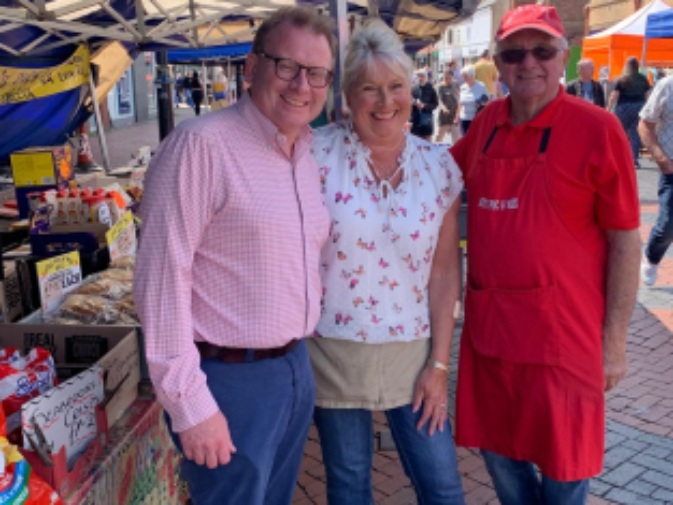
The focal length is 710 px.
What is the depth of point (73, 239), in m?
3.332
